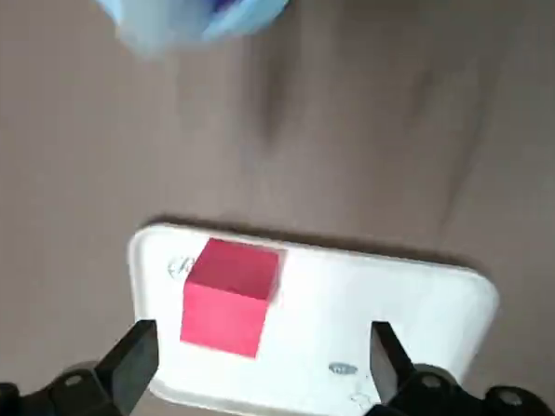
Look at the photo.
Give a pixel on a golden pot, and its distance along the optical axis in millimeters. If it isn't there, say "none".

none

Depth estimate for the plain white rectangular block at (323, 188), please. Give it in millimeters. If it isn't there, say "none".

none

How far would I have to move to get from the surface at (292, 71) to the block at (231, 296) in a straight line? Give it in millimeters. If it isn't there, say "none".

167 mm.

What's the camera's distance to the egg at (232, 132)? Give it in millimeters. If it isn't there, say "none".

none

